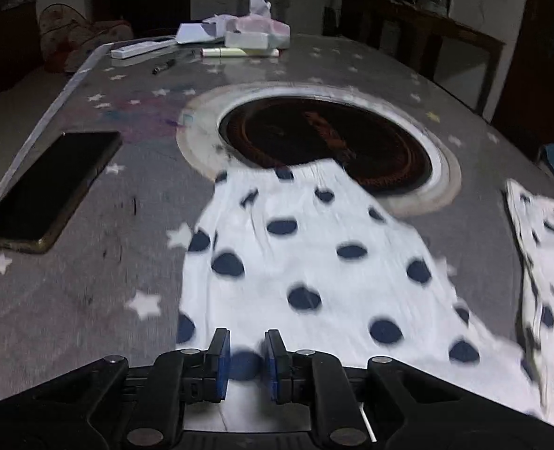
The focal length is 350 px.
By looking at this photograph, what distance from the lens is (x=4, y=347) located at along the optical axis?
147 mm

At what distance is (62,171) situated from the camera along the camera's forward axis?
264 millimetres

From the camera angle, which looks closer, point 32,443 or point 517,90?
point 32,443

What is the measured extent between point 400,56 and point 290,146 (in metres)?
3.79

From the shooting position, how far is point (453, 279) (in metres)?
0.23

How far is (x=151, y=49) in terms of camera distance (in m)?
0.61

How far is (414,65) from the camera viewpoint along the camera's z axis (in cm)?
190.5

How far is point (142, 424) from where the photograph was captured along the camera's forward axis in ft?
0.20

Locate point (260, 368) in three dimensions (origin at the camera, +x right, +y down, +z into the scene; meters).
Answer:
(-0.007, 0.068, 0.157)

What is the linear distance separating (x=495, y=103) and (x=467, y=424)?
2.75 m

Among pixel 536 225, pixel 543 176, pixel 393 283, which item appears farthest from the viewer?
pixel 543 176

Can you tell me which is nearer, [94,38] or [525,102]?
[525,102]

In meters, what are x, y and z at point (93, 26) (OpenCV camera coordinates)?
(-1.846, -2.131, 2.846)

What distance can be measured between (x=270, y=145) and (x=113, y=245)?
18.9 centimetres

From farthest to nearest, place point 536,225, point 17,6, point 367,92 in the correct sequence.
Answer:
point 17,6 > point 367,92 > point 536,225

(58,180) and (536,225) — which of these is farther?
(536,225)

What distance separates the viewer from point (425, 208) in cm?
28.9

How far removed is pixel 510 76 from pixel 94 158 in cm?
262.3

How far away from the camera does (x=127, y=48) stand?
59.2 cm

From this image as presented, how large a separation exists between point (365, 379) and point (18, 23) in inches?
159.17

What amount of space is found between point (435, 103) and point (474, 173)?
23.2 cm

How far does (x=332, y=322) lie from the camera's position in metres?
0.18

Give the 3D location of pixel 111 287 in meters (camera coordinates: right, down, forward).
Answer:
(-0.099, 0.037, 0.191)
